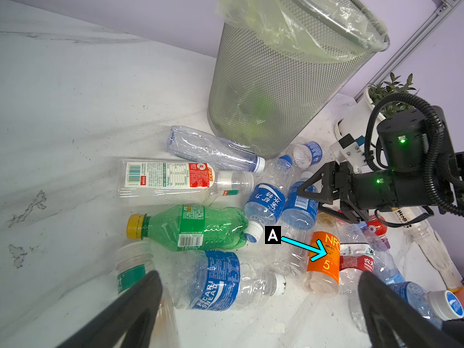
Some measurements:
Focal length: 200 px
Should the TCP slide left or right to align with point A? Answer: Right.
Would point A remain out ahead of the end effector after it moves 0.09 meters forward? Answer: Yep.
